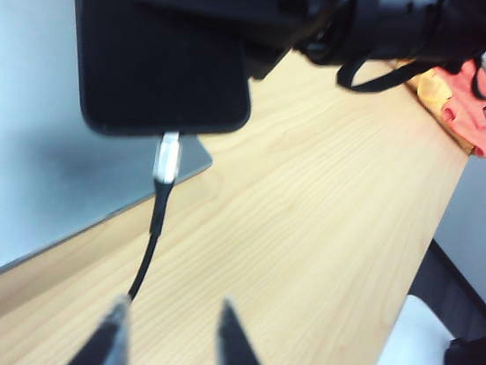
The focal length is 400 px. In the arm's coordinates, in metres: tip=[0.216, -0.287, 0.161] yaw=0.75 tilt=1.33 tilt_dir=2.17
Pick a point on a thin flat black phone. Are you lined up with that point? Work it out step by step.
Thin flat black phone: at (157, 31)
Where the gripper would land if lowered vertically: below the image
Gap right in the image ≈ -0.016 m
Gap up in the image ≈ 0.135 m
Image right, in the arm's axes = (cos(yaw), sin(yaw)) = (cos(0.75), sin(0.75)) = (0.732, 0.682)
Image up, in the arm's axes = (-sin(yaw), cos(yaw)) = (-0.682, 0.732)
Move = gap right * image right + gap up * image up = -0.016 * (0.732, 0.682) + 0.135 * (-0.682, 0.732) = (-0.104, 0.088) m
Target = tip + move = (0.216, -0.287) + (-0.104, 0.088) = (0.112, -0.199) m
Distance to move = sqrt((-0.104)^2 + 0.088^2) = 0.136 m
Lined up (within 0.02 m)? 0.136 >= 0.02, so no
